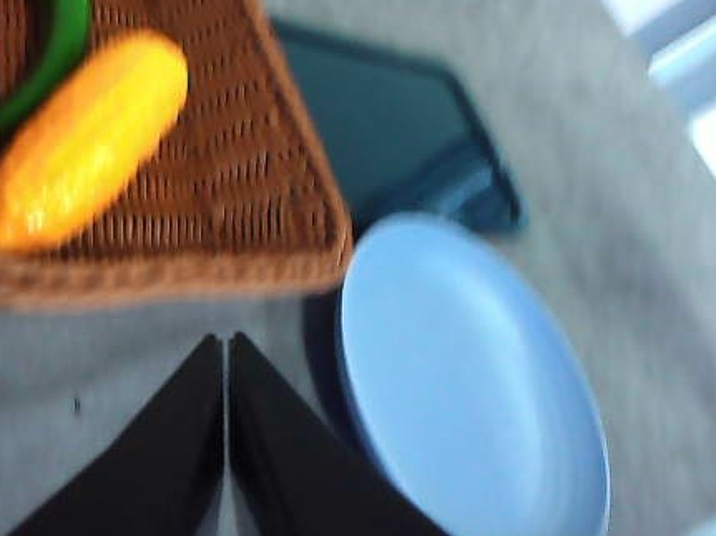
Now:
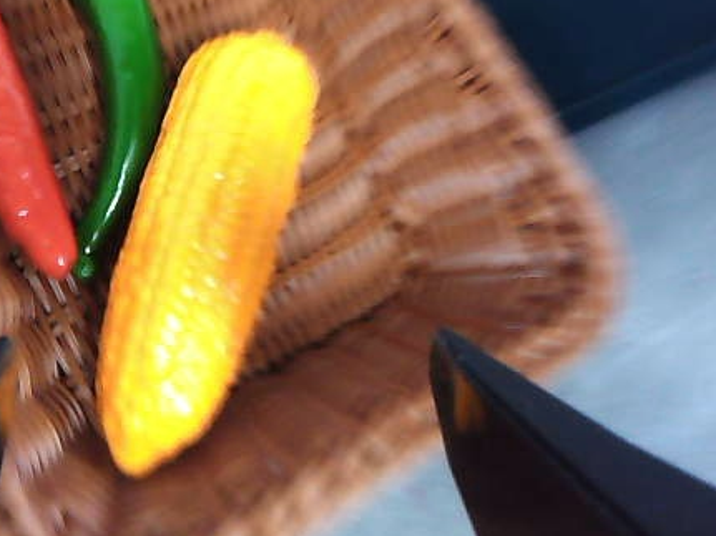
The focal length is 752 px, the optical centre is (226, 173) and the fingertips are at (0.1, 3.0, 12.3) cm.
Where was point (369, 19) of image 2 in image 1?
[225, 83]
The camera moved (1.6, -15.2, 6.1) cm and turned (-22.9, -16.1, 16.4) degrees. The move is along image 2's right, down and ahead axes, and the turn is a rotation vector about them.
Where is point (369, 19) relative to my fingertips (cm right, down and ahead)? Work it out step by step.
Match in image 1: (225, 83)
Lens distortion: small
Corrected for the turn = (225, 83) rotated by (22.9, 16.1, -16.4) degrees = (378, -293)
Disparity in y = -293 - 19 = -312 px
Pixels from centre = -293 - 173 = -466 px
Depth = (focal length × move down - pixels from centre × move ahead) / disparity = (752 × (-15.2) - (-466) × 6.1) / (-312) = (-11430.4 - (-2842.6)) / (-312) = -8587.8 / (-312) = 27.5 cm
Right of the camera = (x - centre x) × depth / focal length = (369 - 226) × 27.5 / 752 = 5.2 cm
Down from the camera = (y - centre y) × depth / focal length = (19 - 173) × 27.5 / 752 = -5.6 cm
Offset = (right, down, depth) - fingertips = (5.2, -5.6, 27.5) - (0.1, 3.0, 12.3) = (5.1, -8.6, 15.2) cm
Between the fingers? no
